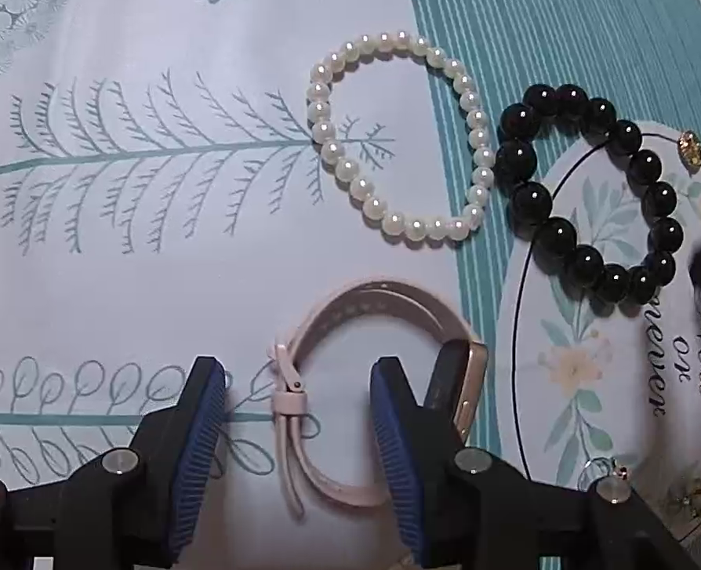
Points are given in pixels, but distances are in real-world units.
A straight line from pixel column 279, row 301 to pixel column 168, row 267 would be 4 cm long.
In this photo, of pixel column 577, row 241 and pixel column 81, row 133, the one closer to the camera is pixel column 81, row 133.
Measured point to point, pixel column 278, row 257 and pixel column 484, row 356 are 7 cm apart.
